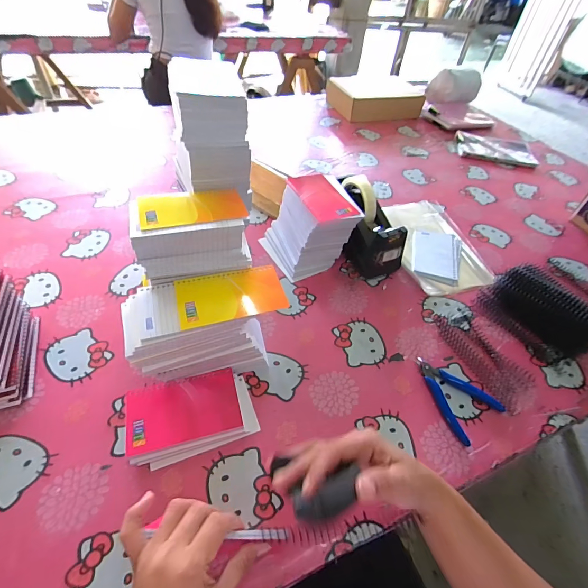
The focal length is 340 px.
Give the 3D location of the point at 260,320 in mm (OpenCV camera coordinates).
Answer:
(-52, 42, 532)

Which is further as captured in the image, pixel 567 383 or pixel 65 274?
pixel 65 274

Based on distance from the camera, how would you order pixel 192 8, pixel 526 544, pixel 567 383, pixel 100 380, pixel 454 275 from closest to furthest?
1. pixel 100 380
2. pixel 567 383
3. pixel 454 275
4. pixel 526 544
5. pixel 192 8

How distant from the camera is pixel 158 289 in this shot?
419 millimetres

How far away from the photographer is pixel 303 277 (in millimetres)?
598

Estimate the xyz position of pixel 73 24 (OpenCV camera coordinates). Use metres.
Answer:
(-1.228, -1.499, 1.870)

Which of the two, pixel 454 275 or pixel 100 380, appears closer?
pixel 100 380

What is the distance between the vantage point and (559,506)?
1115 millimetres

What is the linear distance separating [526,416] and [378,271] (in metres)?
0.304

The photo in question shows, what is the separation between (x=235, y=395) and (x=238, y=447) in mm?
60

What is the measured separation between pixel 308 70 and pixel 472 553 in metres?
2.271

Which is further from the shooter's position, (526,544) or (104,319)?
(526,544)

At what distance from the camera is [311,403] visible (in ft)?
1.476

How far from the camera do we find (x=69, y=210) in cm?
68.0

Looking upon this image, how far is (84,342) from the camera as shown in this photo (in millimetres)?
484

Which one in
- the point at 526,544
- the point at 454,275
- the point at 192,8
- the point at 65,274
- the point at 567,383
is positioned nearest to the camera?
the point at 567,383

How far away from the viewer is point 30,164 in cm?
80.2

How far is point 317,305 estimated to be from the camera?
56.3 centimetres

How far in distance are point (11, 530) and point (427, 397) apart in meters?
0.499

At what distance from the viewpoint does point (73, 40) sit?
153.4 centimetres

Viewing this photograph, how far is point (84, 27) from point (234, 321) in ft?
7.659

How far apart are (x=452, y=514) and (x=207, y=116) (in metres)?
0.490

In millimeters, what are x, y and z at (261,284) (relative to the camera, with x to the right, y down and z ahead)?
(-42, -12, 431)
